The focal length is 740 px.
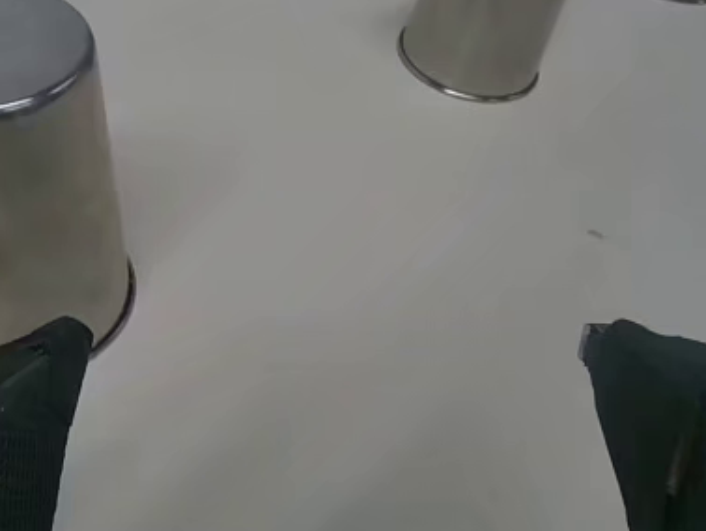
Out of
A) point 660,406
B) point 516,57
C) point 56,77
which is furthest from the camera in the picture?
point 516,57

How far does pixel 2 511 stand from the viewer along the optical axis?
0.067m

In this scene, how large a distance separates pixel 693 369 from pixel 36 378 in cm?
6.9

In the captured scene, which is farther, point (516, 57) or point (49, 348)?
point (516, 57)

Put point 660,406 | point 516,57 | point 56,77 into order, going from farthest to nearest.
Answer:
point 516,57 > point 56,77 > point 660,406

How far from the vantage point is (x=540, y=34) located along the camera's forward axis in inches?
11.68

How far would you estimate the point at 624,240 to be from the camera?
27.0 cm

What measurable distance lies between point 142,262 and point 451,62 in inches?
6.02

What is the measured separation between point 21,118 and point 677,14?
0.356m

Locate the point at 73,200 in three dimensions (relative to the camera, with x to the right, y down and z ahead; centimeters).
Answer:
(-6.4, -1.5, 16.5)

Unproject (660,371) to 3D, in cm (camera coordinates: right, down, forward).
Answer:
(3.3, 1.1, 8.3)

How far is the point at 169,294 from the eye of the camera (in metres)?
0.212

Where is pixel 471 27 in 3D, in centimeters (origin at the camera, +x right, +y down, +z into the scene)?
(4.4, -9.1, 28.9)

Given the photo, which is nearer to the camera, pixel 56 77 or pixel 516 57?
pixel 56 77

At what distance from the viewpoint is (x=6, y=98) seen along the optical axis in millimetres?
138

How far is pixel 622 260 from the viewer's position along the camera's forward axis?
10.28 inches

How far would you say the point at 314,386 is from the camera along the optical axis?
196 millimetres

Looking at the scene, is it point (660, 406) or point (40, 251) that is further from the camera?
point (40, 251)

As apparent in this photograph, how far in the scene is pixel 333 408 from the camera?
0.191 meters

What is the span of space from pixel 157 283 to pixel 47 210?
2.24 inches

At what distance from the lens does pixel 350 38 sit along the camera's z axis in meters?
0.320
